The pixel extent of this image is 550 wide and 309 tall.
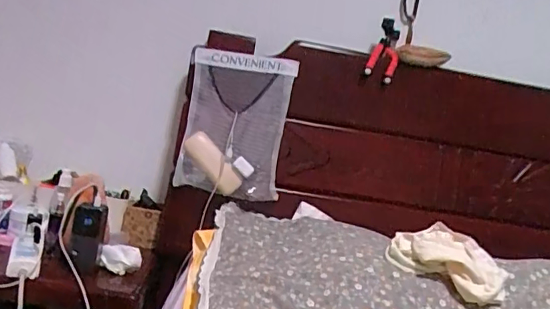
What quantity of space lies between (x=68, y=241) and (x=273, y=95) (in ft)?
1.917

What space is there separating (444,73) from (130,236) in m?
0.898

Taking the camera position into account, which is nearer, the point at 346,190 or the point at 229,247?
the point at 229,247

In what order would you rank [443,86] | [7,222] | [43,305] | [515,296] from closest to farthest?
1. [515,296]
2. [43,305]
3. [7,222]
4. [443,86]

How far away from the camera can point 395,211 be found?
1268 millimetres

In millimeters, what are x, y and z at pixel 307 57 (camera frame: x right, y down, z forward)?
(88, -265, 1368)

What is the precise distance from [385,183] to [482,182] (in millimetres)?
249

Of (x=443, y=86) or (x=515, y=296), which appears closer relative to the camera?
(x=515, y=296)

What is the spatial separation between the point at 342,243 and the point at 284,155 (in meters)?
0.351

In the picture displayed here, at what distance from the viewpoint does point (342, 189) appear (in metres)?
1.279

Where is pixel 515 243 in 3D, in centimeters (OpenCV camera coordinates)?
(61.1, 22.7, 127.5)

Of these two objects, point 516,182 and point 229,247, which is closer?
point 229,247

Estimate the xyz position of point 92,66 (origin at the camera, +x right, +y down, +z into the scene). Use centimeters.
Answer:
(-56.8, -27.3, 155.9)

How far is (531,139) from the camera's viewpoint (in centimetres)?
137.9

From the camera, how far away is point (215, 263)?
99.3cm

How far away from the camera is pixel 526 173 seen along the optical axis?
1282 millimetres

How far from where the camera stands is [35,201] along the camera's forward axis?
123.0 centimetres

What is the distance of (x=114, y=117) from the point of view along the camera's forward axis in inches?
60.71

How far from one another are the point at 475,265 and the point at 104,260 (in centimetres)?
72.0

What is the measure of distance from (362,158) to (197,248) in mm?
486

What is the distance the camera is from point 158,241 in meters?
1.249

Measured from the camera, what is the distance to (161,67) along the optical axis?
4.794 ft

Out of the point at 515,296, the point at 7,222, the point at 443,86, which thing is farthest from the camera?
the point at 443,86
